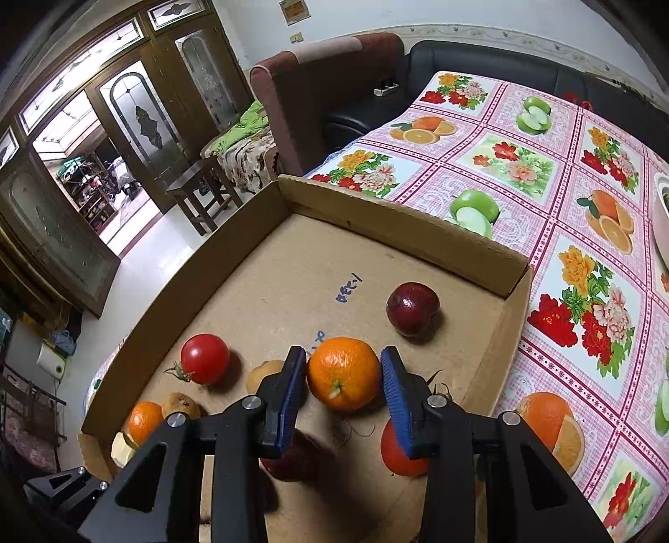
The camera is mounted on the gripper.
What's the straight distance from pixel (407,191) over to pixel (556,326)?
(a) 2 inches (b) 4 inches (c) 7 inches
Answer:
(c)
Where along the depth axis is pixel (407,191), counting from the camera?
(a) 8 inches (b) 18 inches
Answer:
(a)
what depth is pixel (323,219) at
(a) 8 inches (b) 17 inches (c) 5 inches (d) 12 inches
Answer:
(a)
